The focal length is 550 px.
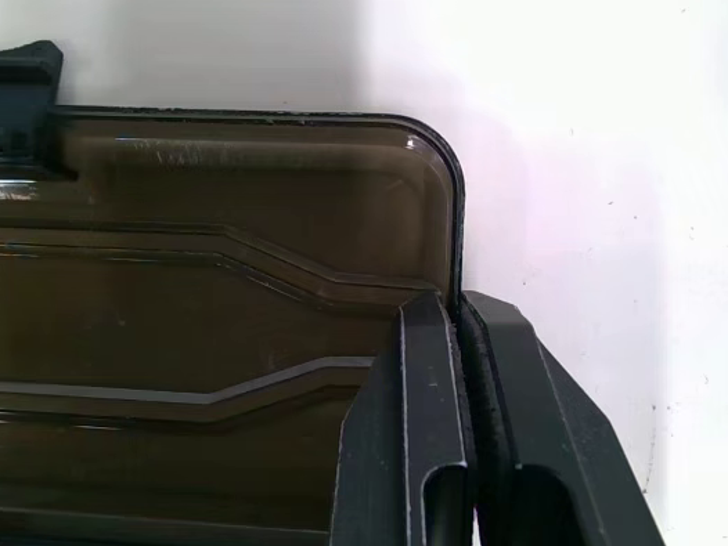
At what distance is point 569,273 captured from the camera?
11.2 centimetres

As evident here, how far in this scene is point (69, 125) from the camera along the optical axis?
0.356 ft

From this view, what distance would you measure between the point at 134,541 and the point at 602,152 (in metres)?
0.118

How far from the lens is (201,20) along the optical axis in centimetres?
11.9

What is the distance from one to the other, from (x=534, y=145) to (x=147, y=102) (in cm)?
8.2

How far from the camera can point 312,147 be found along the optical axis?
0.344ft

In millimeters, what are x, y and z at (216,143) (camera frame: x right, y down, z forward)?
(-28, -25, 106)

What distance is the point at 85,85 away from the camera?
0.117 meters

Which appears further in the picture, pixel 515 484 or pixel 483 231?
pixel 483 231

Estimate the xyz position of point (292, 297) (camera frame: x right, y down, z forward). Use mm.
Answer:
(-13, 5, 103)

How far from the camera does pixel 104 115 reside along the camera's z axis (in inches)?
4.37

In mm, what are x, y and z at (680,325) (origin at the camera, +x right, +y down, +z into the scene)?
(66, 11, 112)

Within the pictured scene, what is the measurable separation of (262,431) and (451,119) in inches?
2.87

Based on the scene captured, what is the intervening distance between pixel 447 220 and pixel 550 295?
27 millimetres

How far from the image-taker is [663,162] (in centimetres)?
11.4

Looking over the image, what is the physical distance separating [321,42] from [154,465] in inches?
3.63

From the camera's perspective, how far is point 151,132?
108 mm

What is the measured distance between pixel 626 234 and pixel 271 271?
73 mm

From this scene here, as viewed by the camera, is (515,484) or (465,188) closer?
(515,484)

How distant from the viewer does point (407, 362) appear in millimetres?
70
